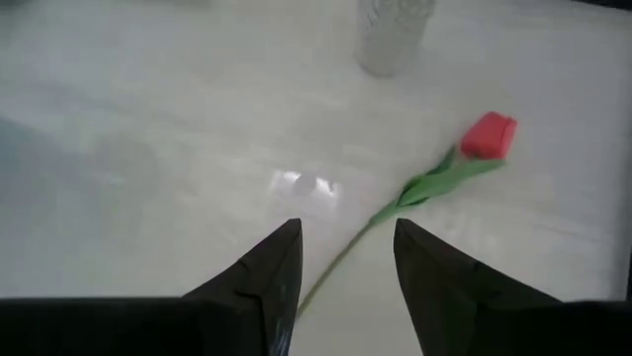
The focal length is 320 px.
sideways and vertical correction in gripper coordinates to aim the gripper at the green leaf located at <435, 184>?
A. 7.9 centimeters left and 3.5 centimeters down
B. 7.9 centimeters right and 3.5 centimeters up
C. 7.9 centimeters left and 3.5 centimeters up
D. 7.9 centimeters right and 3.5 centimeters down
D
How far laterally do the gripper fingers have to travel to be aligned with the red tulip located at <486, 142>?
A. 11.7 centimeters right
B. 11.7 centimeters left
A
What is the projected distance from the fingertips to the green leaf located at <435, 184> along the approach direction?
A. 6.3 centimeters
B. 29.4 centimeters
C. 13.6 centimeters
C
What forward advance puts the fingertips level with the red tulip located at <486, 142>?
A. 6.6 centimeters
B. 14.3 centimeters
B
